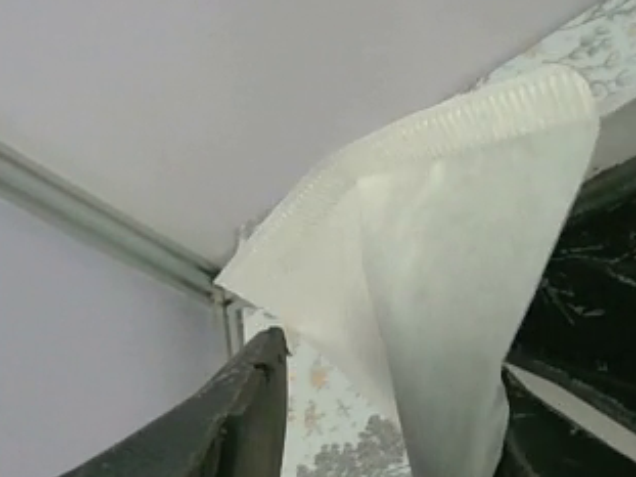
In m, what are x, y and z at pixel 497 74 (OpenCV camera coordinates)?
(0.161, -0.146, 0.706)

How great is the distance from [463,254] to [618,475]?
0.043m

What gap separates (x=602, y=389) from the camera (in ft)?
0.423

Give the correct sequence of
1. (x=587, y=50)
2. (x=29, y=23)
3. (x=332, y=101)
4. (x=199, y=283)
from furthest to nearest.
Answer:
(x=199, y=283)
(x=332, y=101)
(x=587, y=50)
(x=29, y=23)

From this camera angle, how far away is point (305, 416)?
2.219 ft

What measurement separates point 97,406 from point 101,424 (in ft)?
0.052

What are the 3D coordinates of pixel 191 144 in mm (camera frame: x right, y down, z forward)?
(-114, -85, 737)

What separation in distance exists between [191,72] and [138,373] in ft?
0.886

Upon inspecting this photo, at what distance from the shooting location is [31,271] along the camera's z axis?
68.9cm

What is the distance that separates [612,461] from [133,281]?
2.405ft

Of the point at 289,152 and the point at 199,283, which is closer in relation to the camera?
the point at 289,152

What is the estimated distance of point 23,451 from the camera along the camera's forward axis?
0.593m

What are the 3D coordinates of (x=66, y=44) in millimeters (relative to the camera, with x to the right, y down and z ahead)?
(-194, -151, 636)

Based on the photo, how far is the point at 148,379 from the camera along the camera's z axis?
735mm

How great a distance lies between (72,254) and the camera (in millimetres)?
738

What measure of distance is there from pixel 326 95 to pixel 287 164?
0.297ft

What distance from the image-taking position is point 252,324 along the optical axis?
0.774 metres

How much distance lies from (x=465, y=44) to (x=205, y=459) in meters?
0.651

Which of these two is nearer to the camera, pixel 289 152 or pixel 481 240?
pixel 481 240

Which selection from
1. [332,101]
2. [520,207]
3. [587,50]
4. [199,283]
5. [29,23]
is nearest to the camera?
[520,207]

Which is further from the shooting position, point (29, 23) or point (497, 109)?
point (29, 23)

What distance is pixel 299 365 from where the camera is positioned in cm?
70.6

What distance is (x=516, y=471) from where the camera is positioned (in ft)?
0.277
